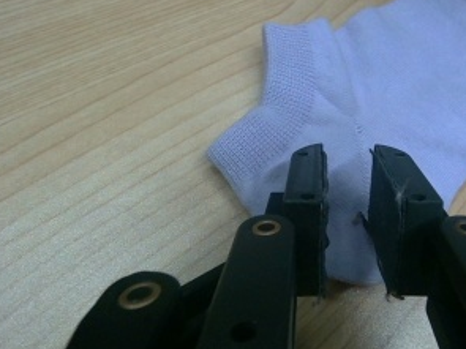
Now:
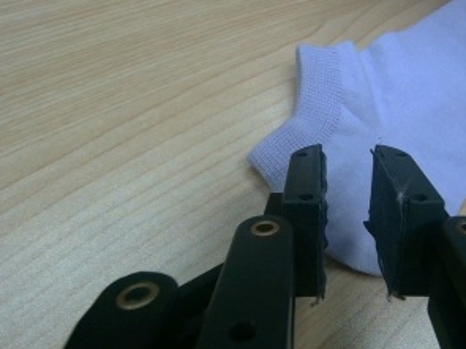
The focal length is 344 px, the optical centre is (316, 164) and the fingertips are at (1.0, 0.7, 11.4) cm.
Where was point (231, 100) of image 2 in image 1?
[188, 89]
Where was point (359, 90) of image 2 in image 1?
[334, 74]
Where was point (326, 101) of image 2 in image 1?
[296, 87]
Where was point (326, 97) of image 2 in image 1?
[296, 82]
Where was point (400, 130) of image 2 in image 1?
[382, 117]
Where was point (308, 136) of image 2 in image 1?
[276, 128]
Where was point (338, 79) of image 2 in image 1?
[311, 62]
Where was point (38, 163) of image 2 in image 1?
out of view
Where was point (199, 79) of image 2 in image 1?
[152, 67]
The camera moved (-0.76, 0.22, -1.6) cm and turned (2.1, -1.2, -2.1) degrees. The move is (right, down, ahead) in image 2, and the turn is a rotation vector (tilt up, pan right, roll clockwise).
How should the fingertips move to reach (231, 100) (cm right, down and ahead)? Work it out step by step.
In image 1: (188, 89)
Lens distortion: small
Without the rotation = (188, 89) rotated by (-2.1, 1.2, 2.1) degrees = (200, 98)
Disparity in x = 200 - 231 = -31 px
Pixels from centre = 200 - 316 = -116 px
Depth = (focal length × move right - pixels from centre × move ahead) / disparity = (344 × (-0.76) - (-116) × (-1.6)) / (-31) = (-261.44 - 185.6) / (-31) = -447.04 / (-31) = 14.4 cm
Right of the camera = (x - centre x) × depth / focal length = (231 - 316) × 14.4 / 344 = -3.6 cm
Down from the camera = (y - centre y) × depth / focal length = (100 - 164) × 14.4 / 344 = -2.7 cm
Offset = (right, down, depth) - fingertips = (-3.6, -2.7, 14.4) - (1.0, 0.7, 11.4) = (-4.6, -3.4, 3.0) cm
Between the fingers? no
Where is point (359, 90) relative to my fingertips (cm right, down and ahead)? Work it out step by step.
In image 1: (334, 74)
Lens distortion: small
Without the rotation = (334, 74) rotated by (-2.1, 1.2, 2.1) degrees = (344, 88)
Disparity in x = 344 - 359 = -15 px
Pixels from centre = 344 - 316 = 28 px
Depth = (focal length × move right - pixels from centre × move ahead) / disparity = (344 × (-0.76) - 28 × (-1.6)) / (-15) = (-261.44 - (-44.8)) / (-15) = -216.64 / (-15) = 14.4 cm
Right of the camera = (x - centre x) × depth / focal length = (359 - 316) × 14.4 / 344 = 1.8 cm
Down from the camera = (y - centre y) × depth / focal length = (90 - 164) × 14.4 / 344 = -3.1 cm
Offset = (right, down, depth) - fingertips = (1.8, -3.1, 14.4) - (1.0, 0.7, 11.4) = (0.8, -3.8, 3.0) cm
Between the fingers? no
